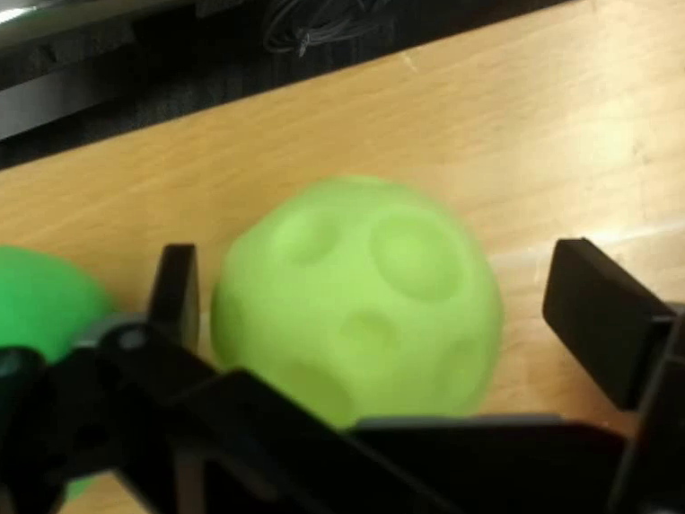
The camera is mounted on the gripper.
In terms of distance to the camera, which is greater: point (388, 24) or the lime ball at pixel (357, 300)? Point (388, 24).
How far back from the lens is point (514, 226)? ~7.7 inches.
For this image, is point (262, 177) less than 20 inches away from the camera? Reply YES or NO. YES.
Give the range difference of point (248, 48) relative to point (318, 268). ~35.3 inches.
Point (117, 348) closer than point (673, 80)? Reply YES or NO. YES.
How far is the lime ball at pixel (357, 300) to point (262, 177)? ~2.5 inches.
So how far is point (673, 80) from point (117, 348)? ~7.1 inches.
